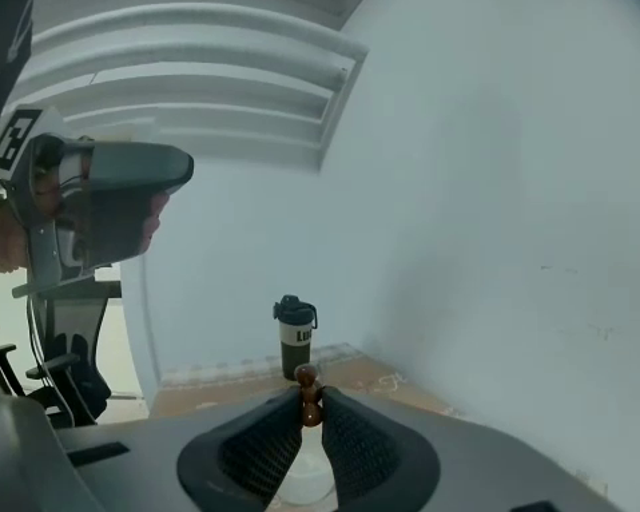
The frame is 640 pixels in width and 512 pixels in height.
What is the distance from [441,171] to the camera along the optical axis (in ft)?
1.491

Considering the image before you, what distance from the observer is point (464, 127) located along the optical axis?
389mm

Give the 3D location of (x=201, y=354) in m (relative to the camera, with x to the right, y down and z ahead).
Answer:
(-0.648, 0.524, 0.908)

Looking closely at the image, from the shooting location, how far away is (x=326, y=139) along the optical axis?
1078 millimetres

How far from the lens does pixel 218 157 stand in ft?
3.161

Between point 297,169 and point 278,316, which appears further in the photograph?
point 297,169

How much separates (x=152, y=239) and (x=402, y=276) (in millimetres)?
1114

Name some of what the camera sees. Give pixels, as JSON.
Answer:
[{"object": "cup", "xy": [306, 471]}]

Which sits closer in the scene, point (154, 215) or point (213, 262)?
point (154, 215)

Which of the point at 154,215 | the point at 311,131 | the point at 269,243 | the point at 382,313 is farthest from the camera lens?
the point at 311,131

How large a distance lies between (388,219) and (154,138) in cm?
121.1

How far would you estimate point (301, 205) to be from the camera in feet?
3.708

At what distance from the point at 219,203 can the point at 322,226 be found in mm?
548

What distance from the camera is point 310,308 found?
45.7 cm

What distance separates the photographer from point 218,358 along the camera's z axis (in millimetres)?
942

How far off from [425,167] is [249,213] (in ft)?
2.734

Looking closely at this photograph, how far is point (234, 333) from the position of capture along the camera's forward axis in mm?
981

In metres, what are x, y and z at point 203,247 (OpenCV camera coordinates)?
(-0.584, -0.052, 0.935)
